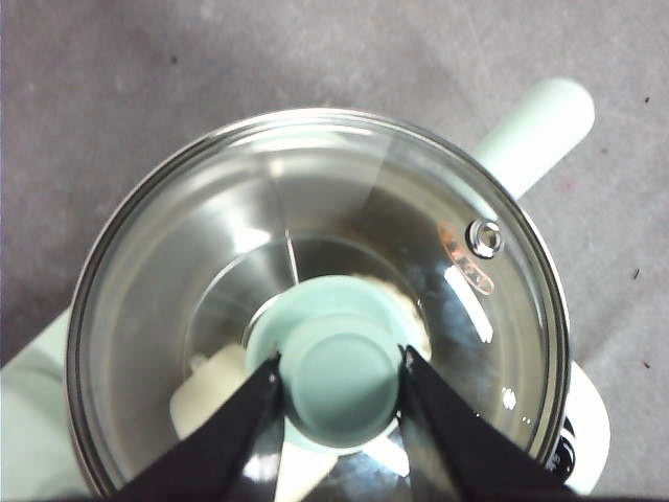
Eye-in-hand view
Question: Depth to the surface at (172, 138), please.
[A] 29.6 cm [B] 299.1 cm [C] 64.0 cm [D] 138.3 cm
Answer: A

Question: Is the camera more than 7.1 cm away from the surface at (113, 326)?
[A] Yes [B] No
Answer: A

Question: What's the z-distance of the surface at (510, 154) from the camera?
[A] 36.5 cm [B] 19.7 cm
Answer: B

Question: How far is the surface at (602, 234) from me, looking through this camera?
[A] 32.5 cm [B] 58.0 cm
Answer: A

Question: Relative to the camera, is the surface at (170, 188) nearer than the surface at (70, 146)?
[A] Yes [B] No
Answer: A

